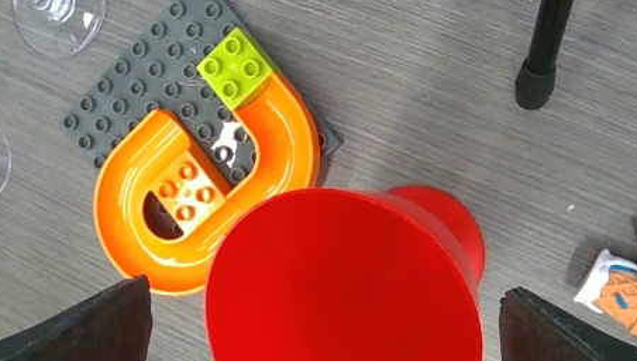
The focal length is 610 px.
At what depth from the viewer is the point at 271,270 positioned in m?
0.192

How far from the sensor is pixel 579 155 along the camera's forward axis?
1.010 feet

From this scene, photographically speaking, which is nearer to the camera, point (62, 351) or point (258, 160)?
point (62, 351)

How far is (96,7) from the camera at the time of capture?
1.258ft

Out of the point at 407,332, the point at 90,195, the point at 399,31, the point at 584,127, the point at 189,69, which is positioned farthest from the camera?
the point at 90,195

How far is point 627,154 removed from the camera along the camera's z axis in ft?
0.990

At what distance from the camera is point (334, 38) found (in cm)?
34.3

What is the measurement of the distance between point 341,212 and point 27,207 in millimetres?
299

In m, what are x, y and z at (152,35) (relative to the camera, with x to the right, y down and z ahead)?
(-0.096, -0.083, 0.362)

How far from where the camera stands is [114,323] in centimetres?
12.6

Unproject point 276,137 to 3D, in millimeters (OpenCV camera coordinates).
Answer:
(-22, -22, 329)

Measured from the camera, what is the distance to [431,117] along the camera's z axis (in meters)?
0.329

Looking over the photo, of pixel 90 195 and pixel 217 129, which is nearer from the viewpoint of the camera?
pixel 217 129

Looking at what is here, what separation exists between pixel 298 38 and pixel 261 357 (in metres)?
0.208

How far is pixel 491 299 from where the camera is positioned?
321mm

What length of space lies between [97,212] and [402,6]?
20.6cm

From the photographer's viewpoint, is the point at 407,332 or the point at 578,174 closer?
the point at 407,332

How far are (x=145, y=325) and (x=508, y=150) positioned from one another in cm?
22.8

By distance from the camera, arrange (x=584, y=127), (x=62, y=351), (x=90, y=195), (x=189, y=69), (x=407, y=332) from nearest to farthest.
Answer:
(x=62, y=351) → (x=407, y=332) → (x=584, y=127) → (x=189, y=69) → (x=90, y=195)

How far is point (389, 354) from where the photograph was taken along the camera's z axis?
18.5 cm

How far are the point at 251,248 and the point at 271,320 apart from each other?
0.027m

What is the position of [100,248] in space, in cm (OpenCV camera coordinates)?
(-13.8, 4.4, 38.7)

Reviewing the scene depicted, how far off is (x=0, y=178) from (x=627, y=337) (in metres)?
0.392
